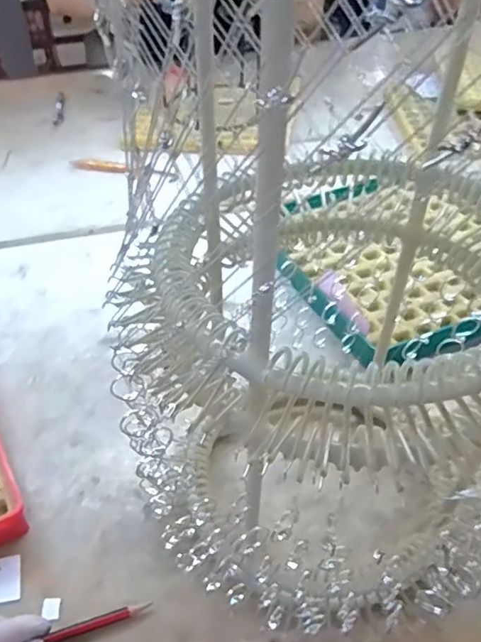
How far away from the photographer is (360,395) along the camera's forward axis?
0.217m

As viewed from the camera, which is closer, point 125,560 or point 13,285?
point 125,560

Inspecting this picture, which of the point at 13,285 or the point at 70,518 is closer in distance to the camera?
the point at 70,518

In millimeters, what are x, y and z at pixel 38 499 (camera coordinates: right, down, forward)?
(-164, 146, 426)

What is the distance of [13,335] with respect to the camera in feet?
1.901

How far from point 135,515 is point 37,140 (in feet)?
2.301

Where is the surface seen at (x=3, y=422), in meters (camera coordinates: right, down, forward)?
(-0.215, 0.094, 0.483)

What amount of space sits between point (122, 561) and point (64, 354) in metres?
0.237

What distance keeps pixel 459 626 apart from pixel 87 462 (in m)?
0.306

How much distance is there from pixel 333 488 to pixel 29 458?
257 millimetres

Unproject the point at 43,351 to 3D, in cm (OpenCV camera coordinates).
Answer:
(-20.4, 3.3, 56.2)

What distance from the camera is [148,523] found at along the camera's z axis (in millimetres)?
415

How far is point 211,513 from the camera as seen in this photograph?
1.265 feet

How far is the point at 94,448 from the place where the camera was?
0.467m

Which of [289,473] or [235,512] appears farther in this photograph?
[289,473]

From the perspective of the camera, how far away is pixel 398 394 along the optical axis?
21.8 cm

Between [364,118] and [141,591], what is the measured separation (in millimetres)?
350

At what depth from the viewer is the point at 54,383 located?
0.525 meters

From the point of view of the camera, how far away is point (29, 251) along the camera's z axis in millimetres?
690

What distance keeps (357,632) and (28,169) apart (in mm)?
768

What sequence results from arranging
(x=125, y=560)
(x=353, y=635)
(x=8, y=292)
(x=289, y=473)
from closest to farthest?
(x=353, y=635), (x=125, y=560), (x=289, y=473), (x=8, y=292)

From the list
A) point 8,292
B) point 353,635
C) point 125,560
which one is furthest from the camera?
point 8,292

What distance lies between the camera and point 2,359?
0.554m
